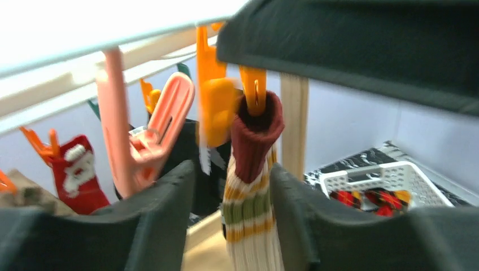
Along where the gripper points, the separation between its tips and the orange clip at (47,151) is 10.0 cm.
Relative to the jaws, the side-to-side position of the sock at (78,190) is 21.8 cm to the left.
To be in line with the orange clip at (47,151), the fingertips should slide 23.4 cm to the left.
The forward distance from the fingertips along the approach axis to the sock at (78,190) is 7.9 cm.
